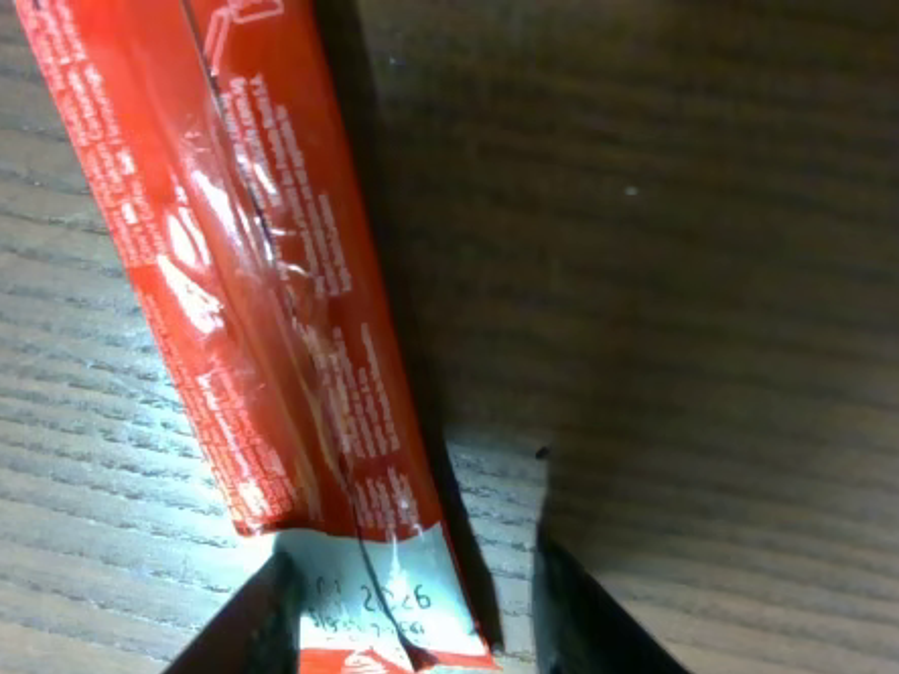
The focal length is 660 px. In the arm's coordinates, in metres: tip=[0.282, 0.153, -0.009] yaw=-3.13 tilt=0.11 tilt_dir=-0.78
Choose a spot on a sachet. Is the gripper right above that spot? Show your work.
Sachet: pixel (264, 305)
Going straight down, the gripper lands at: (398, 604)
Offset right in the picture ~ -0.015 m
Offset up in the picture ~ 0.045 m
Picture right, in the arm's axes = (cos(yaw), sin(yaw)) = (cos(-3.13), sin(-3.13)) = (-1.000, -0.012)
Picture up, in the arm's axes = (-sin(yaw), cos(yaw)) = (0.012, -1.000)
Move = offset right * picture right + offset up * picture up = -0.015 * (-1.000, -0.012) + 0.045 * (0.012, -1.000) = (0.016, -0.045) m
Goal = tip + move = (0.282, 0.153) + (0.016, -0.045) = (0.298, 0.108) m
Distance to move = sqrt(0.016**2 + (-0.045)**2) = 0.048 m
Lined up (within 0.02 m)? 0.048 >= 0.02, so no
